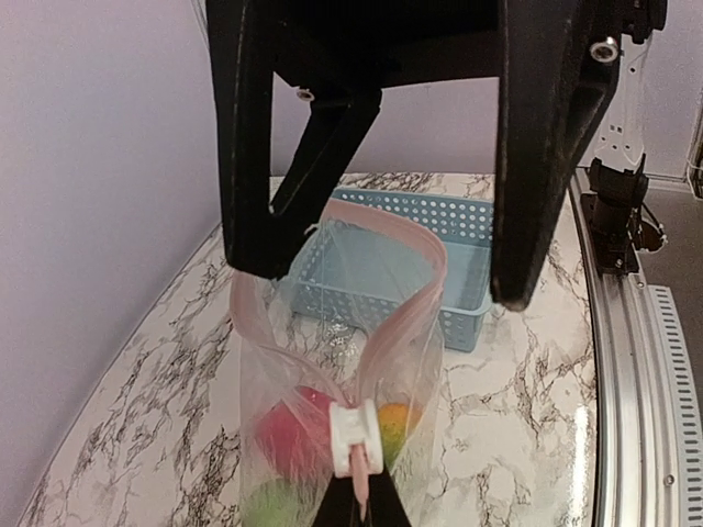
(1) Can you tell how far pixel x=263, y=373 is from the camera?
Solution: Approximately 18.0 inches
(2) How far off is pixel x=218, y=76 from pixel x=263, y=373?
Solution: Approximately 17.1 inches
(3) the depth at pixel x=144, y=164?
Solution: Approximately 23.5 inches
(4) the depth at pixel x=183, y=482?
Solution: Approximately 14.2 inches
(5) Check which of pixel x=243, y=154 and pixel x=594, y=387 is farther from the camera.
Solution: Pixel x=594, y=387
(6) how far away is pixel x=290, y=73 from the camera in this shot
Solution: Approximately 3.7 inches
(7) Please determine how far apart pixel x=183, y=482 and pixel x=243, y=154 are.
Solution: Approximately 17.3 inches
